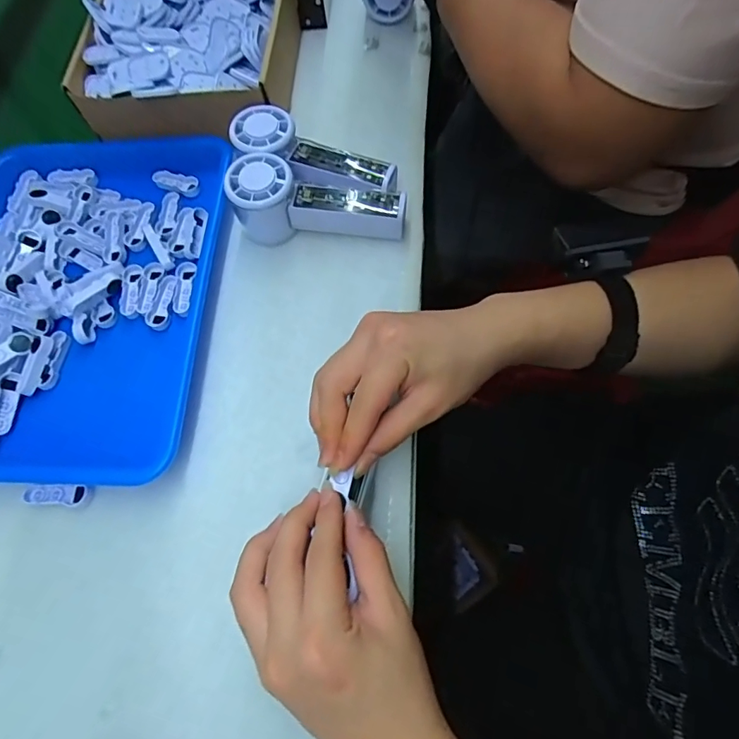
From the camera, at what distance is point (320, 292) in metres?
0.415

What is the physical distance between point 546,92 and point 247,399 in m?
0.337

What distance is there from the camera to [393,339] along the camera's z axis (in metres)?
0.278

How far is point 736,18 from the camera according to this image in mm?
270

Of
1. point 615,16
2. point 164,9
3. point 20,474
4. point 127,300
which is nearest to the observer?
point 615,16

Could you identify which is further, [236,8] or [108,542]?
[236,8]

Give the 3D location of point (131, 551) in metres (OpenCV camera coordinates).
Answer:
(-0.176, 0.135, 0.351)

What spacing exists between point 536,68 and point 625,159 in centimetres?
10.0

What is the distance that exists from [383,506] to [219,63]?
442 millimetres

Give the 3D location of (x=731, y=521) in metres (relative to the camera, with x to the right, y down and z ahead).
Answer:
(0.218, 0.091, 0.286)

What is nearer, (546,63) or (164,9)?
(546,63)

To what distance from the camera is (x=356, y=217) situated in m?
0.412

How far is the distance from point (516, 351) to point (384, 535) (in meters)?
0.157

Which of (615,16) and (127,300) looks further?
(127,300)

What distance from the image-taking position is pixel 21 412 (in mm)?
391

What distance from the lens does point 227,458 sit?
1.208ft

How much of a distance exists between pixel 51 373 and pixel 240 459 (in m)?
0.184

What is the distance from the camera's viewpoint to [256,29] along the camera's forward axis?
1.527 ft

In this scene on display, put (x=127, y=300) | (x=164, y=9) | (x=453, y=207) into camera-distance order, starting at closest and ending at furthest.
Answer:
(x=127, y=300)
(x=164, y=9)
(x=453, y=207)

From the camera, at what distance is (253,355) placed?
0.402 meters

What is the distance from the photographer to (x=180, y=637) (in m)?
0.323

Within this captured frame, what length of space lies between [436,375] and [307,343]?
0.148 metres

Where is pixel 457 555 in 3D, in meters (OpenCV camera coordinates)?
(0.165, 0.347, 0.886)
